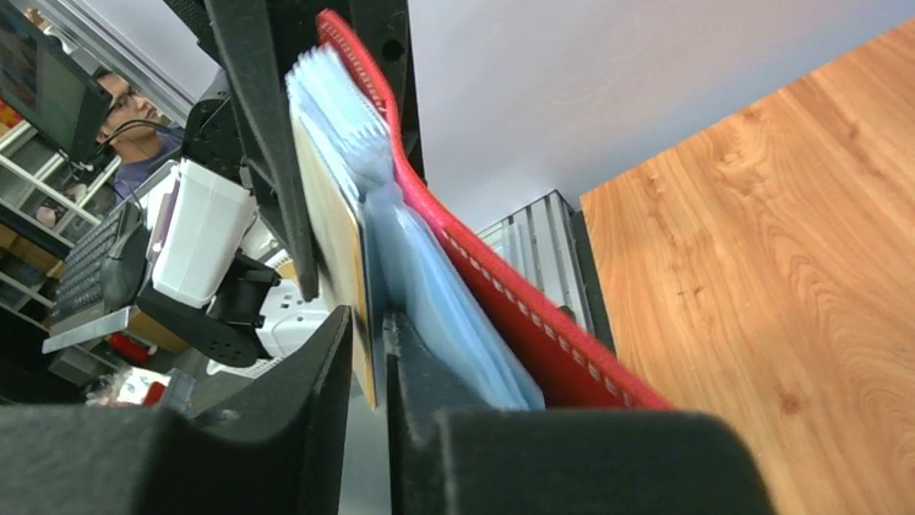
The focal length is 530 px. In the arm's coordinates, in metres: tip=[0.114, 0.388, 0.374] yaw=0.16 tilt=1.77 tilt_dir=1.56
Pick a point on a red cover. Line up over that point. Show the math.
Red cover: pixel (581, 375)
Where the gripper would land: (369, 318)
Offset right in the image ≈ 0.048 m
Offset up in the image ≈ -0.042 m
Image right, in the arm's axes = (cos(yaw), sin(yaw)) = (cos(0.16), sin(0.16)) = (0.987, 0.159)
Image up, in the arm's axes = (-sin(yaw), cos(yaw)) = (-0.159, 0.987)
Move = offset right × image right + offset up × image up = 0.048 × (0.987, 0.159) + (-0.042) × (-0.159, 0.987) = (0.054, -0.034) m
Goal = tip + move = (0.114, 0.388) + (0.054, -0.034) = (0.168, 0.354) m
Length of the move = √(0.054² + (-0.034)²) = 0.064 m
Lined up to begin with (within 0.02 m)? 0.064 ≥ 0.02, so no
